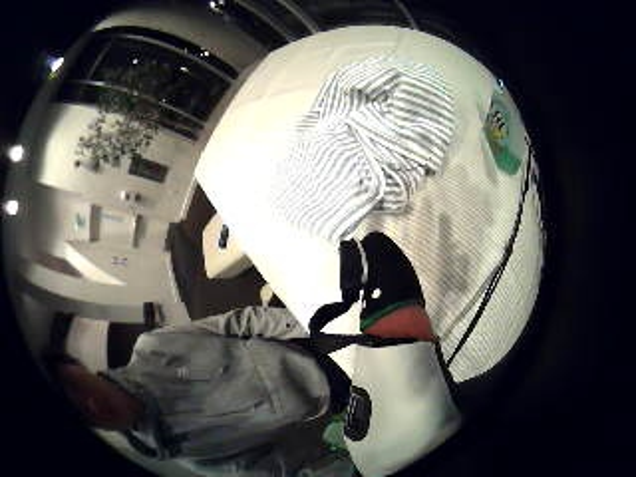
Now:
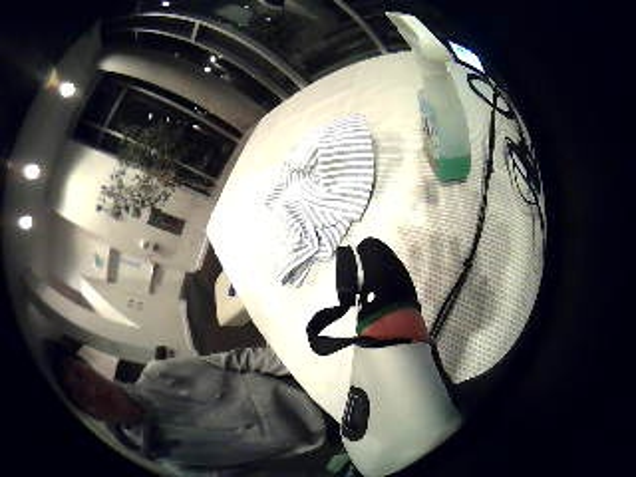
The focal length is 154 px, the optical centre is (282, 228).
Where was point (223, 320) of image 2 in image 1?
[213, 273]
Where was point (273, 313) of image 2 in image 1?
[304, 277]
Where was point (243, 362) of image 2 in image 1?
[244, 326]
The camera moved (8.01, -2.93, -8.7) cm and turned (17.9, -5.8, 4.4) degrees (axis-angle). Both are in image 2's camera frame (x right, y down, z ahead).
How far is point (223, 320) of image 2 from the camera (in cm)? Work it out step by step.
Match in image 1: (213, 273)
Lens distortion: too large to triangulate
Estimated depth ≈ 99.6 cm
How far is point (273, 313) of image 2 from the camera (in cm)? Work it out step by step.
Match in image 1: (304, 277)
Lens distortion: too large to triangulate
Estimated depth ≈ 27.5 cm
